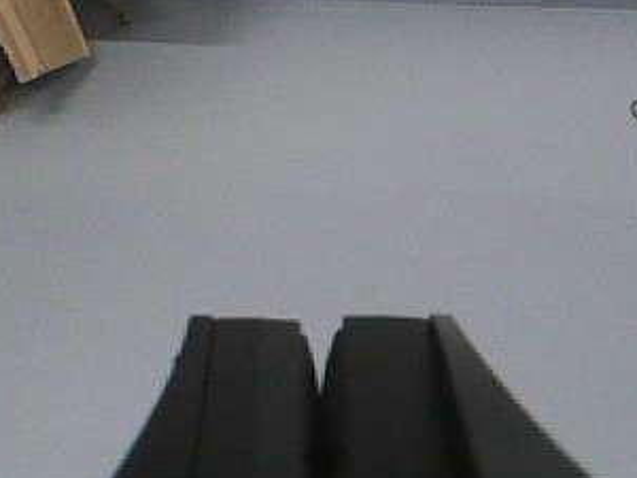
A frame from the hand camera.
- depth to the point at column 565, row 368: 142 cm
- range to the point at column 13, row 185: 171 cm
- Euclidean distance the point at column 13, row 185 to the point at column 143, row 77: 39 cm
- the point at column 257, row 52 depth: 209 cm
